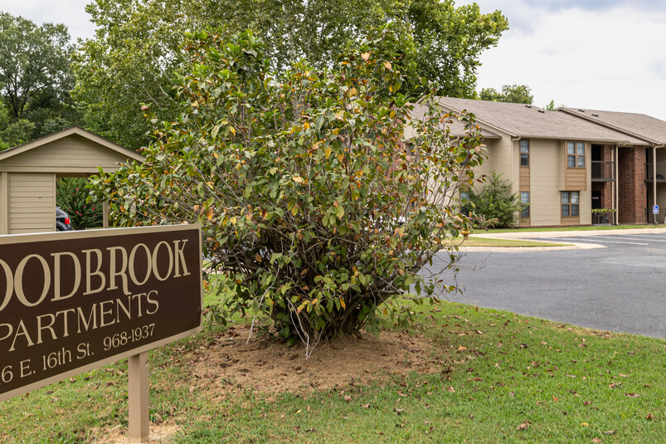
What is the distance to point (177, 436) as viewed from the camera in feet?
13.4

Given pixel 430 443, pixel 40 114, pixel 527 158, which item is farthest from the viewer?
pixel 40 114

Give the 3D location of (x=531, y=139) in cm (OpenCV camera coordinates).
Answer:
(1141, -476, 3212)

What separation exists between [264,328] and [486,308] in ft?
13.6

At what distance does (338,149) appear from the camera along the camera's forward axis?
4.66 m

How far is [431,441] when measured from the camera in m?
3.95

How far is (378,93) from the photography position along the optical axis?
591 cm

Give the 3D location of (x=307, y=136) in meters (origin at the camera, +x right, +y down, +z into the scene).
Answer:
(-0.23, -0.75, 4.85)

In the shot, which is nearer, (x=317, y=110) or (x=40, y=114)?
(x=317, y=110)

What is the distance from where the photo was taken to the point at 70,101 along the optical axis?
48.5 meters

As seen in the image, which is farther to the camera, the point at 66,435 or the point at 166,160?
the point at 166,160

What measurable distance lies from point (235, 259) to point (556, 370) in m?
3.38

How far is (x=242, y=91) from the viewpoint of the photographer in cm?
561

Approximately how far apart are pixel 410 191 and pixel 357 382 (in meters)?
1.89

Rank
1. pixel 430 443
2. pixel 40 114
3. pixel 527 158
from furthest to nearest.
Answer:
1. pixel 40 114
2. pixel 527 158
3. pixel 430 443

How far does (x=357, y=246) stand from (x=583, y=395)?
2.35 metres

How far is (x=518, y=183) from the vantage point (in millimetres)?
31597

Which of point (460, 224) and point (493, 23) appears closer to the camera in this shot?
point (460, 224)

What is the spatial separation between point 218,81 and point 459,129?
26.1 metres

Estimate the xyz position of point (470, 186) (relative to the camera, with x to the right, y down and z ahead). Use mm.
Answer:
(1447, -380, 5874)

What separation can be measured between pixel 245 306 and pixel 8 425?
7.13 feet

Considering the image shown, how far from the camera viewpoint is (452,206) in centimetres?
575

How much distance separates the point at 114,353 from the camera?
11.7 ft
